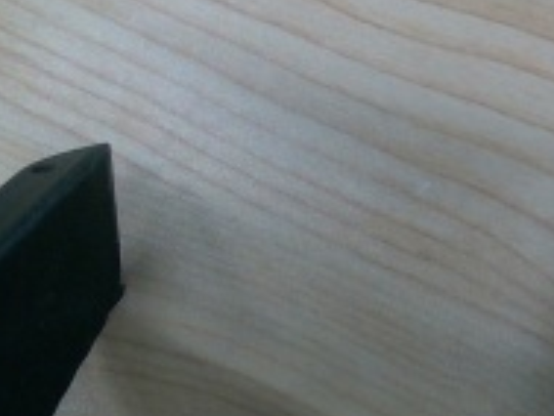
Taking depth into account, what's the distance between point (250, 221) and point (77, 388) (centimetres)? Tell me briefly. roughly 3.6 cm
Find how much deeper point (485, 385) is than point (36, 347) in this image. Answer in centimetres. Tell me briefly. 2.3 cm more distance.
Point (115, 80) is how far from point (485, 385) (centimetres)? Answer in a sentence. My estimate is 8.2 cm.
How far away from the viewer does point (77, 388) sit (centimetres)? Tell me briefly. 9.8 cm from the camera.
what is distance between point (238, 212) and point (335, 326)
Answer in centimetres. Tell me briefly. Approximately 2.5 cm.
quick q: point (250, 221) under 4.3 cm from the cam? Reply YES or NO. NO
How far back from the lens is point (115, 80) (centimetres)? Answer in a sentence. The depth is 11.9 cm.
